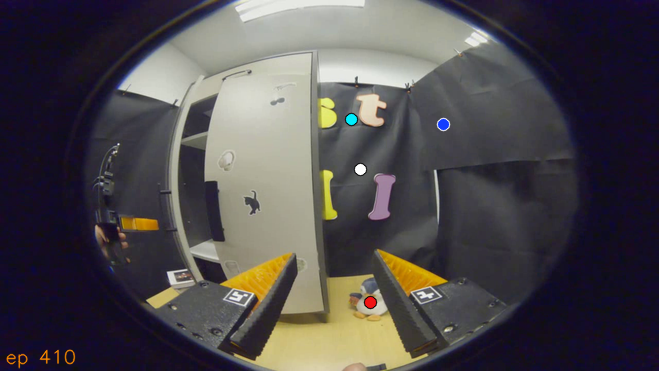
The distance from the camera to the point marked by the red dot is 495 millimetres.
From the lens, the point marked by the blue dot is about 624 millimetres away.
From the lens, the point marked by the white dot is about 911 millimetres away.
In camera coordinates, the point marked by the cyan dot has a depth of 895 millimetres.
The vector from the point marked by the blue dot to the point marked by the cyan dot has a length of 529 millimetres.
